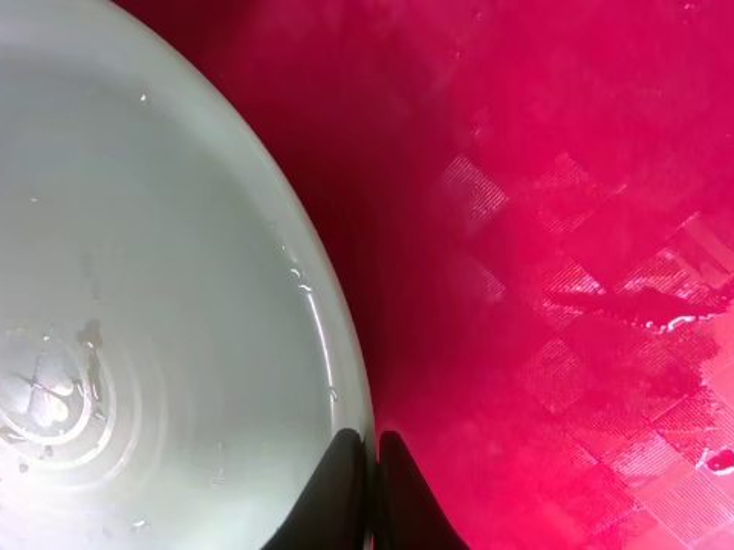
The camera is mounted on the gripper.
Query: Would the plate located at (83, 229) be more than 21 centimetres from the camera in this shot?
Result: no
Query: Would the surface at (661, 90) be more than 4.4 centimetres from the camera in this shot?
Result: yes
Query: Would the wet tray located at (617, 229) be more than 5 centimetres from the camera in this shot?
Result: yes
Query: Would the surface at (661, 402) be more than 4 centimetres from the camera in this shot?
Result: yes
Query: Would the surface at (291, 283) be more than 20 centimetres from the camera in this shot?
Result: no
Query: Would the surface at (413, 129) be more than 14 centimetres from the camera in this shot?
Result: no
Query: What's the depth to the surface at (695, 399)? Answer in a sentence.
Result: The range from the camera to the surface at (695, 399) is 9.2 centimetres.
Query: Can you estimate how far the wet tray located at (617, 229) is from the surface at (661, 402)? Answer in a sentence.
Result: The Euclidean distance from the surface at (661, 402) to the wet tray located at (617, 229) measures 3.4 centimetres.
